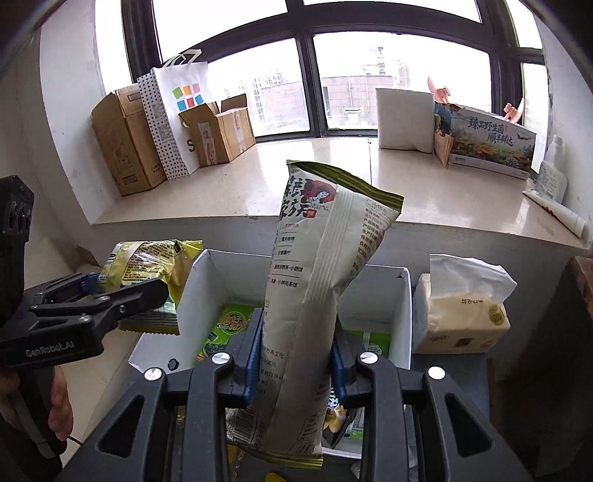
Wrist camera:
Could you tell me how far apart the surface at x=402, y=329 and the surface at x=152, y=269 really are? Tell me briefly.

Taking depth into account, the surface at x=402, y=329 and the surface at x=152, y=269 are 246 mm apart.

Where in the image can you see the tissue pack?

x=463, y=315

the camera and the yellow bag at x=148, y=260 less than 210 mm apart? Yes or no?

yes

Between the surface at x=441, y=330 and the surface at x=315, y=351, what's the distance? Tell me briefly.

distance from the surface at x=441, y=330 to the surface at x=315, y=351 is roughly 220 mm

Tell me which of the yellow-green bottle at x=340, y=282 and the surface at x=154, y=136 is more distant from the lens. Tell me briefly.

I don't see a yellow-green bottle.

